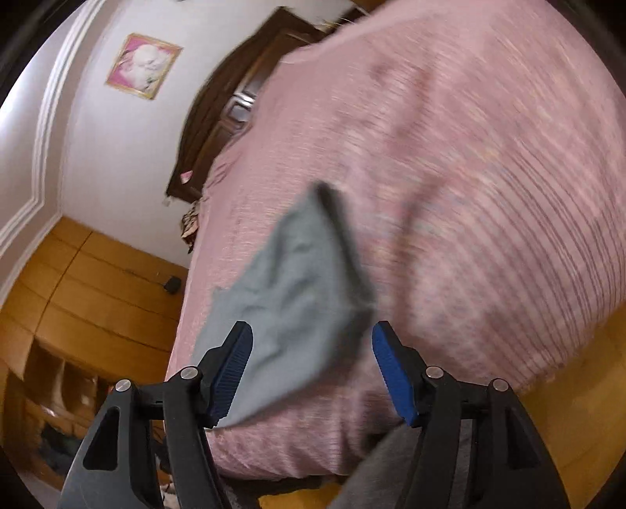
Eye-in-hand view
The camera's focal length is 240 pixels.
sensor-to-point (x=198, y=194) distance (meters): 2.3
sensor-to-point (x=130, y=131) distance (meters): 1.7
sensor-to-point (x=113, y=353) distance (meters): 1.6
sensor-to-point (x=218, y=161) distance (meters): 1.7
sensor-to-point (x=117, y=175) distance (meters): 2.0
